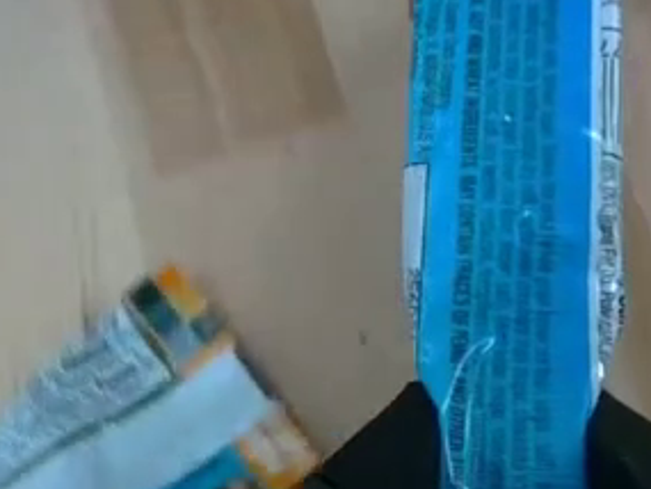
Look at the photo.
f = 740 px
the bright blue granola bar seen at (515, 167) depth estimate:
4 in.
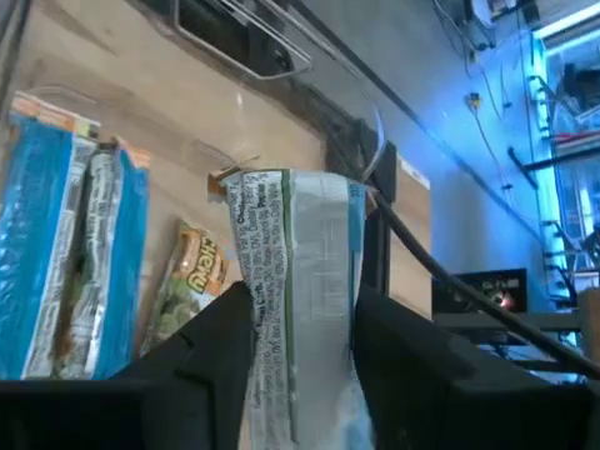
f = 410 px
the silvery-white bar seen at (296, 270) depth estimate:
4 in.
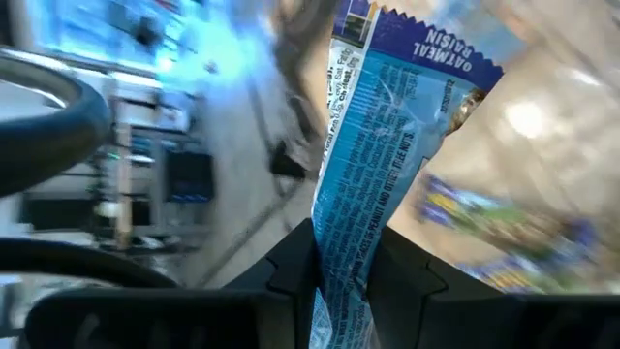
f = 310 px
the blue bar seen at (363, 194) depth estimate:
3 in.
